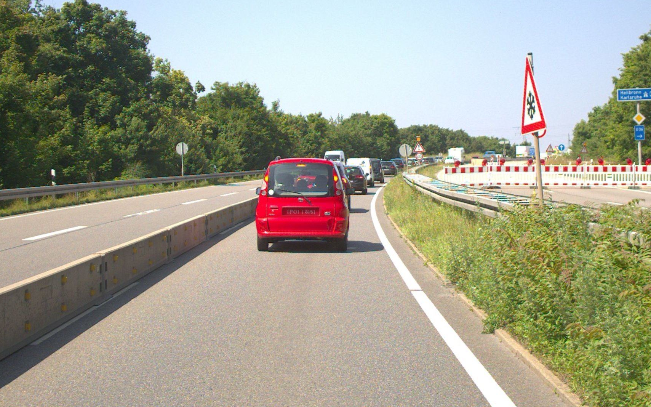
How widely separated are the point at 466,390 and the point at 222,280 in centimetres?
853

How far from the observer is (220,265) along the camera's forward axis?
19.7 metres

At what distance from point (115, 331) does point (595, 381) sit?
17.7ft

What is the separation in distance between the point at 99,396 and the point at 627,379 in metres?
3.46

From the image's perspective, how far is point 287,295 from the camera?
15.2 metres

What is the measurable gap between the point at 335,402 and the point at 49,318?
3.69m

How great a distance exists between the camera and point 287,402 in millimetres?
8470

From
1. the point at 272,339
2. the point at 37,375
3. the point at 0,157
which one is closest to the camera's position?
the point at 37,375

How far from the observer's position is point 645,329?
719cm

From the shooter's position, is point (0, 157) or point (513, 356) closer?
point (513, 356)

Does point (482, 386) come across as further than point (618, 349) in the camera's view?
Yes

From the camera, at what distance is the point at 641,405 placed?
21.6 ft

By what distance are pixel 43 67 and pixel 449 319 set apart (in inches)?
2297

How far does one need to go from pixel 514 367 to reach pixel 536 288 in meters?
0.62

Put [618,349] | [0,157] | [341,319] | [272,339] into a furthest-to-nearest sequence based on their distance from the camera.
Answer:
[0,157]
[341,319]
[272,339]
[618,349]

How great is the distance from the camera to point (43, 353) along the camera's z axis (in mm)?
10495

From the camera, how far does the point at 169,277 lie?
17.5 metres

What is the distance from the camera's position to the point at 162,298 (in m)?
14.8

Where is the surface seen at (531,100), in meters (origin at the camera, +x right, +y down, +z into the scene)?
(2.77, -1.37, 17.51)

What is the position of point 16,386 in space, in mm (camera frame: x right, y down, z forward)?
(-2115, 1247, 8958)

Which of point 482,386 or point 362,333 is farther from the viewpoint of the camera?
point 362,333

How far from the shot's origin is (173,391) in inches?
346

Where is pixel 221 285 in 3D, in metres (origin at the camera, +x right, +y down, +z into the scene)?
(-1.30, 1.03, 16.47)
